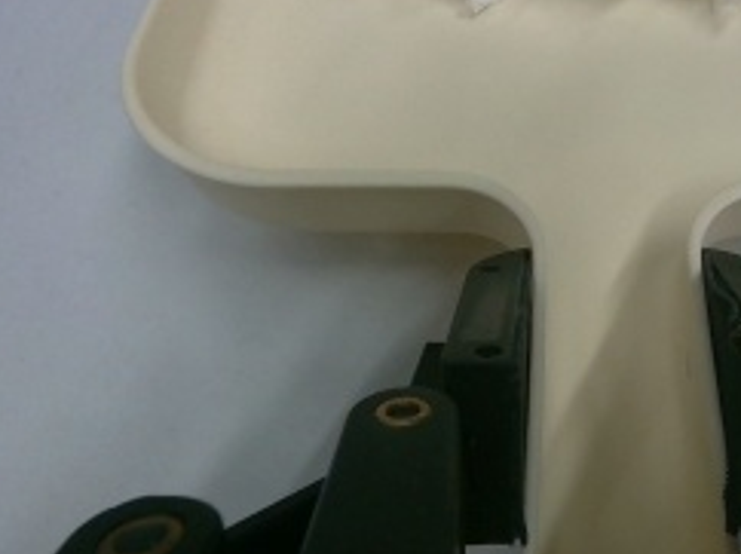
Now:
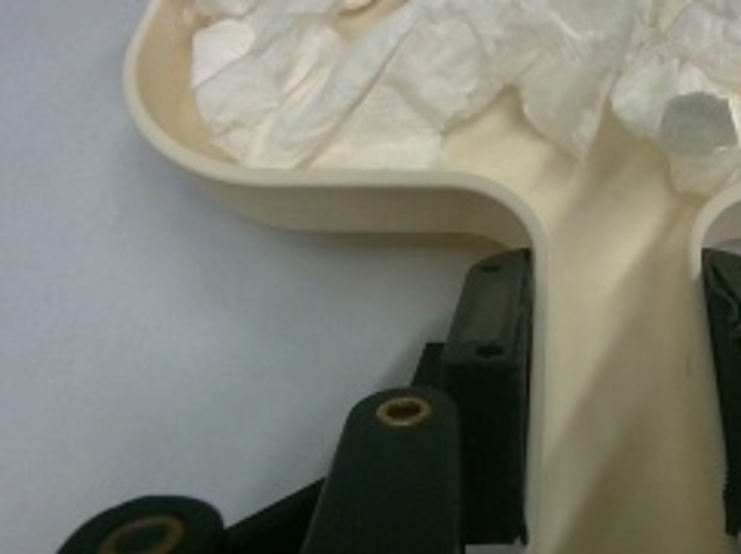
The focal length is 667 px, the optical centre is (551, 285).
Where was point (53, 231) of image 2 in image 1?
[121, 152]
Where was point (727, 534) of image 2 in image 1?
on the gripper
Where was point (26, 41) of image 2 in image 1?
out of view
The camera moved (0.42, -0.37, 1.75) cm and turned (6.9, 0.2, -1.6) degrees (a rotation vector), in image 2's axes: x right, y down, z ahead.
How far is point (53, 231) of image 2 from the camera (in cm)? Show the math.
Same point in image 1: (121, 152)
Lens distortion: small
Without the rotation = (121, 152) rotated by (-6.9, -0.2, 1.6) degrees = (128, 222)
Parallax in x = 128 - 53 = 75 px
Pixels from centre = 128 - 551 = -423 px
Depth = (focal length * move right - pixels from centre * move ahead) / parallax = (667 * 0.42 - (-423) * 1.75) / 75 = (280.14 - (-740.25)) / 75 = 1020.39 / 75 = 13.6 cm
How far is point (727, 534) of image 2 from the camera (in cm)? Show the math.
Same point in image 1: it moves with the camera, so can't triangulate
Depth by eye: about 8.1 cm
